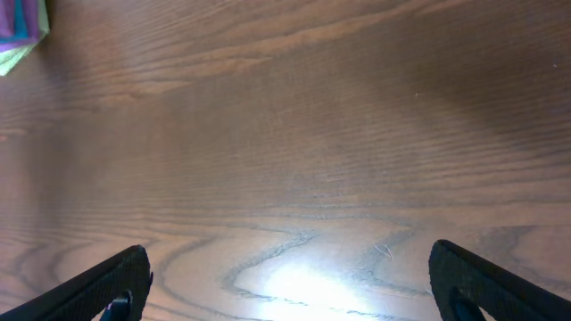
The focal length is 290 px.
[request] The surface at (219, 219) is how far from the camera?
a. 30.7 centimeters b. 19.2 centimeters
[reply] a. 30.7 centimeters
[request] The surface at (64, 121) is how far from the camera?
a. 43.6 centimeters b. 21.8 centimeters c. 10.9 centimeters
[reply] a. 43.6 centimeters
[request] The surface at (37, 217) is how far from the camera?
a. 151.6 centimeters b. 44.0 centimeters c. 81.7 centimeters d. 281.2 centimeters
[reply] b. 44.0 centimeters
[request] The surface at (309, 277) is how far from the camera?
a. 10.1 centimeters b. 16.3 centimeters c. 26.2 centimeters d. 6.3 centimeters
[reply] c. 26.2 centimeters
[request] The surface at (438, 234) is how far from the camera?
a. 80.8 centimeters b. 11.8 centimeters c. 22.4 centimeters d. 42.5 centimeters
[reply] c. 22.4 centimeters
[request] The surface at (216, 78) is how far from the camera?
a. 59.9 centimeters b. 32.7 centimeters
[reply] b. 32.7 centimeters
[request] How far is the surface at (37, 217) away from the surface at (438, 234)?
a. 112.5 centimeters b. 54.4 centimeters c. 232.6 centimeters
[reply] b. 54.4 centimeters
